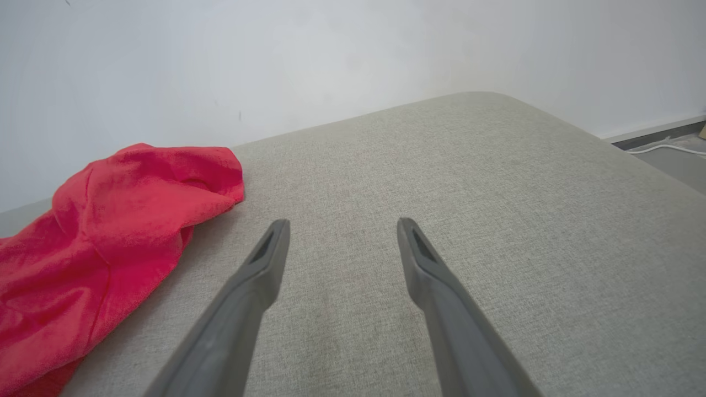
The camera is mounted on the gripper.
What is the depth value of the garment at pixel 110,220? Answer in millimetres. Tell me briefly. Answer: Seen from the camera, the garment at pixel 110,220 lies at a depth of 171 millimetres.
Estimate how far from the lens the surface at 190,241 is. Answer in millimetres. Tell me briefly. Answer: Along the camera's viewing axis, the surface at 190,241 is 222 millimetres out.
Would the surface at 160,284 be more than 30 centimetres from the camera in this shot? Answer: No.
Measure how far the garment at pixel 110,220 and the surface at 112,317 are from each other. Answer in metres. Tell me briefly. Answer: The 3D distance between the garment at pixel 110,220 and the surface at 112,317 comes to 0.060 metres.
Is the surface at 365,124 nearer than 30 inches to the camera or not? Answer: Yes.
